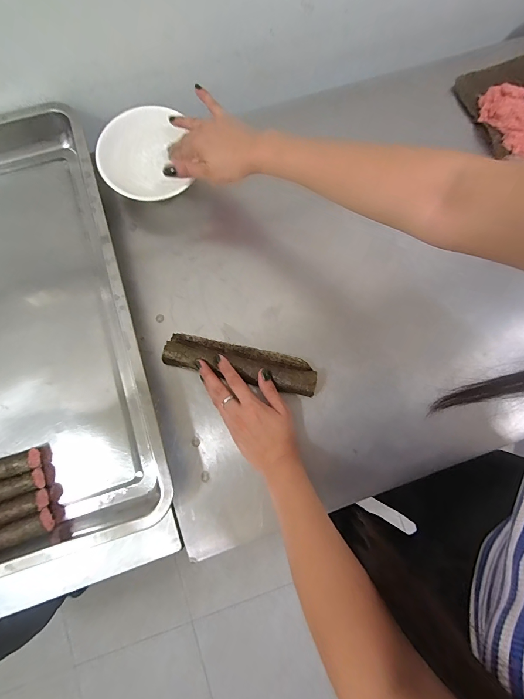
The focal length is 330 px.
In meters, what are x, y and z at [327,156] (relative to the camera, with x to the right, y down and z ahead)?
(0.067, -0.195, 0.332)

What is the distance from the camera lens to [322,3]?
1.559 ft

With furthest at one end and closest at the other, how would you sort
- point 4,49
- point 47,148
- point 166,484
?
point 47,148 → point 4,49 → point 166,484

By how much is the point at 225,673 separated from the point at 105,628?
0.428 metres

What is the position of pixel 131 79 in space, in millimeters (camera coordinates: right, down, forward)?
(-196, -406, 494)

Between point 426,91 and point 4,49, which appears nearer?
point 4,49

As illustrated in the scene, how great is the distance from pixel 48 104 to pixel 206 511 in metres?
0.601

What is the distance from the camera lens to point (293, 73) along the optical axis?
540 millimetres

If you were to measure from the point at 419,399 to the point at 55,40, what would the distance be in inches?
26.57

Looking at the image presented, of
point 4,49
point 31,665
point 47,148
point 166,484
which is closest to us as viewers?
point 166,484

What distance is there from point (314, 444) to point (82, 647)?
126.2 centimetres

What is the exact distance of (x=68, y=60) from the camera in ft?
1.487

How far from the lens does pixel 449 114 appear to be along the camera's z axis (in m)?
0.537

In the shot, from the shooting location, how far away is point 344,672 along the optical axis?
22.0 cm

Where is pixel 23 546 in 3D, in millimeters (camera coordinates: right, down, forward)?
(-278, 229, 382)

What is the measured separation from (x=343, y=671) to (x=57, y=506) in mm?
374

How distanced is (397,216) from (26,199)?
1.859ft

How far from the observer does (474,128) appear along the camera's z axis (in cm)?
53.1

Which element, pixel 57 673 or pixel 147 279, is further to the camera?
pixel 57 673

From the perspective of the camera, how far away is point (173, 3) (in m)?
0.447

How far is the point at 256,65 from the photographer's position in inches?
20.55

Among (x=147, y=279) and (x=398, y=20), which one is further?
(x=398, y=20)

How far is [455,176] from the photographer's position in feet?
0.879
